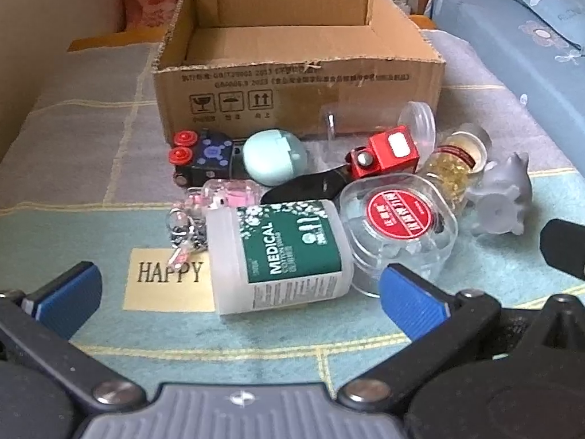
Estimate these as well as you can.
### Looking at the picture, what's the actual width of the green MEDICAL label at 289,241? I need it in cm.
approximately 5.3 cm

